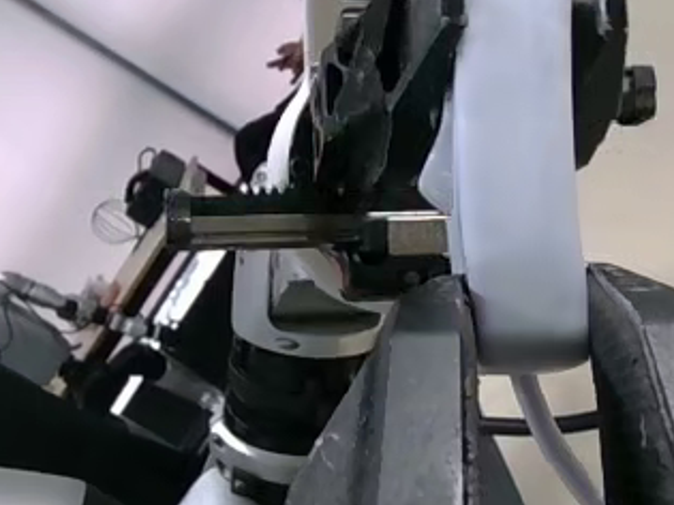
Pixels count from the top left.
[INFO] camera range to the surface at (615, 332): 8.2 cm.
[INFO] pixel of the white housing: (514, 135)
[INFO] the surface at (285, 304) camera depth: 29.5 cm.
